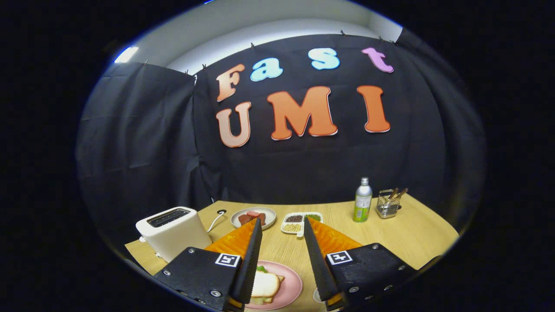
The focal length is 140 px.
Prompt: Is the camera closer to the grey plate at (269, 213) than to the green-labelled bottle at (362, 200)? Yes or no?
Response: no

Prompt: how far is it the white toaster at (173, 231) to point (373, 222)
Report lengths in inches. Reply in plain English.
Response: It comes to 25.6 inches.

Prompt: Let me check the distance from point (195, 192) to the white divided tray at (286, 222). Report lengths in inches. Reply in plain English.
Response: Best guess: 35.8 inches.

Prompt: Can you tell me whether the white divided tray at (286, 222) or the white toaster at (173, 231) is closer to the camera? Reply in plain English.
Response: The white toaster sits closer.

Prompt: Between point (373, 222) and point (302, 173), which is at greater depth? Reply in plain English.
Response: point (302, 173)

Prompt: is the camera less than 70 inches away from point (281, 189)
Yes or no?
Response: yes

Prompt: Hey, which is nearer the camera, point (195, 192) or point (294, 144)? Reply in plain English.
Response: Point (294, 144), it seems.

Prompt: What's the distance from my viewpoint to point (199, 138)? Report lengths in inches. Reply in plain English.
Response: About 43.1 inches from the camera.

